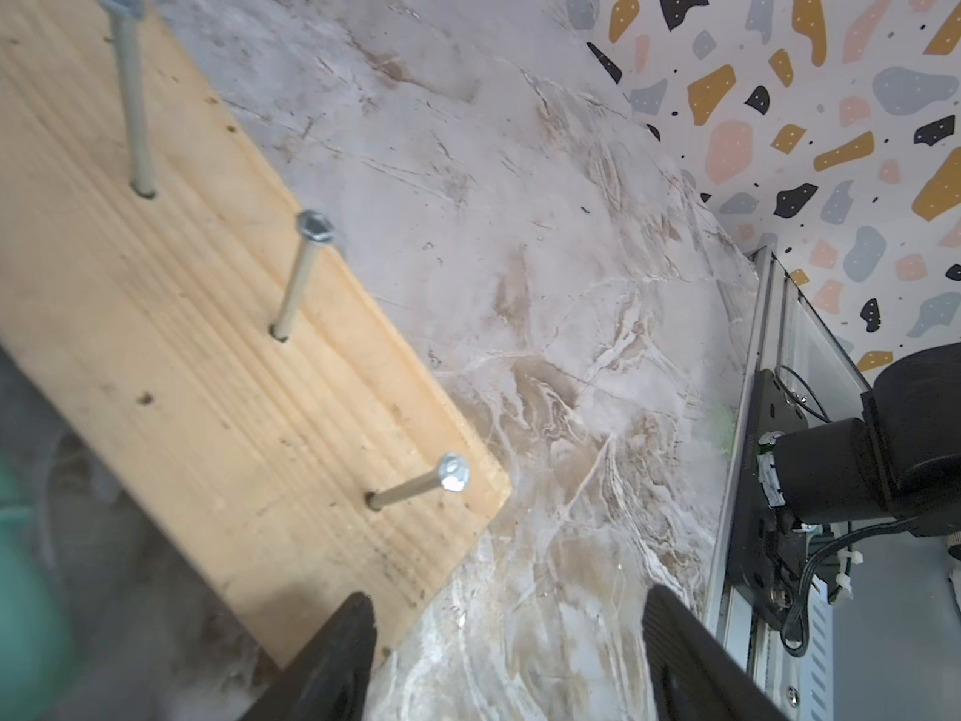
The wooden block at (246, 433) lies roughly 8 cm from the fingertips.
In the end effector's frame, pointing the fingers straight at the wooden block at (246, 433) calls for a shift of 7 cm left and 3 cm up.
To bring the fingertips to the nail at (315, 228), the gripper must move 4 cm left, 7 cm up and 4 cm forward.
